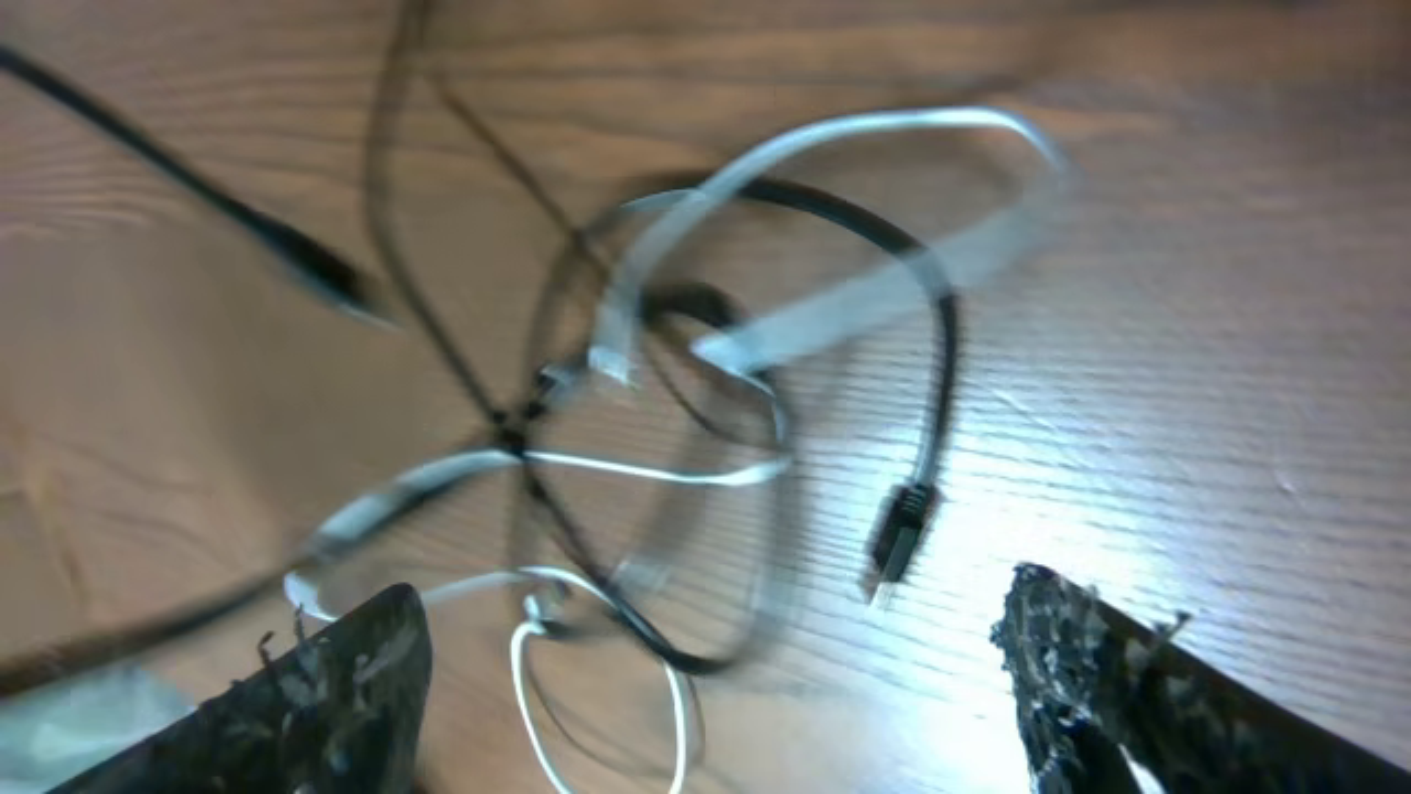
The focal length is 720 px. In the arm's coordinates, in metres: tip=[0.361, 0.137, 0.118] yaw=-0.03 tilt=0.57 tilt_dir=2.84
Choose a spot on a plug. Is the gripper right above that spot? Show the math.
Plug: pixel (909, 508)
Going straight down, the gripper lands at: (945, 410)
Gap right in the picture ≈ -0.008 m
Gap up in the picture ≈ -0.032 m
Picture right, in the arm's axes = (cos(yaw), sin(yaw)) = (cos(-0.03), sin(-0.03)) = (1.000, -0.030)
Picture up, in the arm's axes = (-sin(yaw), cos(yaw)) = (0.030, 1.000)
Move = gap right * picture right + gap up * picture up = -0.008 * (1.000, -0.030) + (-0.032) * (0.030, 1.000) = (-0.009, -0.032) m
Target = tip + move = (0.361, 0.137) + (-0.009, -0.032) = (0.352, 0.105) m
Distance to move = sqrt((-0.009)^2 + (-0.032)^2) = 0.033 m
Lined up (within 0.02 m)? 0.033 >= 0.02, so no
